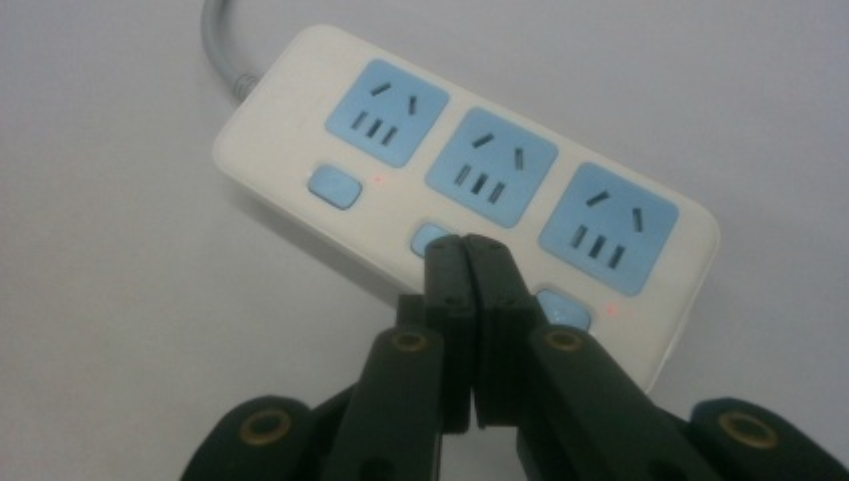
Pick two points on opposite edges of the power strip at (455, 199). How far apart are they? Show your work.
Real span ≈ 16.3 cm
Edge pixels: (248, 99), (688, 312)
Apparent span = √((688 - 248)² + (312 - 99)²) = 489 px
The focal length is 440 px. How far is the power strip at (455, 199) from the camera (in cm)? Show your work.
Distance from the camera = focal length × real span / apparent span = 440 × 16.3 / 489 = 14.7 cm
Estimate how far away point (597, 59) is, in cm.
18.4
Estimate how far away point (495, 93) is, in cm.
18.4
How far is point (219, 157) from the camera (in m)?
0.153
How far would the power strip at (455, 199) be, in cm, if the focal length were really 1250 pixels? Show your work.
Distance from the camera = focal length × real span / apparent span = 1250 × 16.3 / 489 = 41.7 cm
